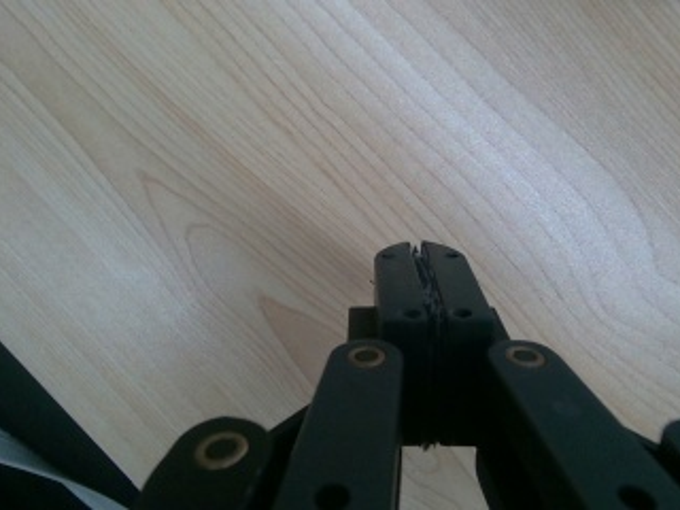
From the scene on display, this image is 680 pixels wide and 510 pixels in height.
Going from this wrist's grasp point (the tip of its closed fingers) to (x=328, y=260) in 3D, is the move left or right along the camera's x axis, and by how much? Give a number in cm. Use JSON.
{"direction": "left", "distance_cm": 2.2}

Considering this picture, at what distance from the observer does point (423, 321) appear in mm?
81

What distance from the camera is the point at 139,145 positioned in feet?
0.66

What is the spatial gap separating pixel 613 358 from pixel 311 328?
0.399 feet

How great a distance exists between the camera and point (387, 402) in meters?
0.06

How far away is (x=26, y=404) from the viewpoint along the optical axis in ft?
0.75

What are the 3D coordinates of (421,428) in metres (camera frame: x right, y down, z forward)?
(0.015, 0.031, 0.082)

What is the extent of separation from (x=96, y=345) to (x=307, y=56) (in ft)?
0.50

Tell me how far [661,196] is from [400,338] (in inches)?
5.78

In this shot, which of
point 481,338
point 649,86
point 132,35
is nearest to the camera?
point 481,338

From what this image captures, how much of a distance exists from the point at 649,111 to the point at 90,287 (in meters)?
0.24

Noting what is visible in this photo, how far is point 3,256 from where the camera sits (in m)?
0.21

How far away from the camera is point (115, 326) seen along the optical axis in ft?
0.68

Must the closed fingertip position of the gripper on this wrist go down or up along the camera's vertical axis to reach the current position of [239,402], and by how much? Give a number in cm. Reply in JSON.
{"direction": "down", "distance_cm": 5.6}

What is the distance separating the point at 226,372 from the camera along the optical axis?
20.0 centimetres

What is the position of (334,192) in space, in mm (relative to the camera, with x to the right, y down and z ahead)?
(-2, -25, 188)

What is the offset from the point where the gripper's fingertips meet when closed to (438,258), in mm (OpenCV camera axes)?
(7, -6, 3)

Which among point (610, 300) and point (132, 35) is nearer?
point (610, 300)

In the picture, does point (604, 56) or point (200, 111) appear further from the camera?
point (200, 111)

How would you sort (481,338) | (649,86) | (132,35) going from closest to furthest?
(481,338) → (649,86) → (132,35)

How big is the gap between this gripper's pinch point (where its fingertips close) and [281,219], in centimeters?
9.3

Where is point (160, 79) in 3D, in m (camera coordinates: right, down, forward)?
(-0.073, -0.072, 0.196)

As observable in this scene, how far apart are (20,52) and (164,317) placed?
12.8 cm

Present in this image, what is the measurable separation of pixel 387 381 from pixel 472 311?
2.5 centimetres

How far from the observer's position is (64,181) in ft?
0.68

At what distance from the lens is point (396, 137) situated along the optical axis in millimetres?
182

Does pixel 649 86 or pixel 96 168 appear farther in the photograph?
pixel 96 168
